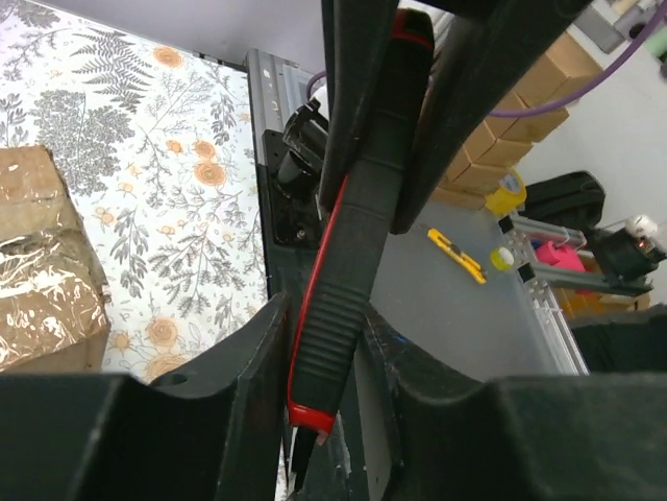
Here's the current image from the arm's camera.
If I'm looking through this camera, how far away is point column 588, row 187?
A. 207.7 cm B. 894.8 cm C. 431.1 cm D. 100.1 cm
A
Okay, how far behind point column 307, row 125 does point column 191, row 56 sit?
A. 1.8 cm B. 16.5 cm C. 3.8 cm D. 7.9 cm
B
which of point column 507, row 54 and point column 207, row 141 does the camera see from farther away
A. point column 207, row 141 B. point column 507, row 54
A
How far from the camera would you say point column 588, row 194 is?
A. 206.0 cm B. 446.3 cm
A
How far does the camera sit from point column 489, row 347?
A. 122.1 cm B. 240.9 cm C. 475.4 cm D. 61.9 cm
D
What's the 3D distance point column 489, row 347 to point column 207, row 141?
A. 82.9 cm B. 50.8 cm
B
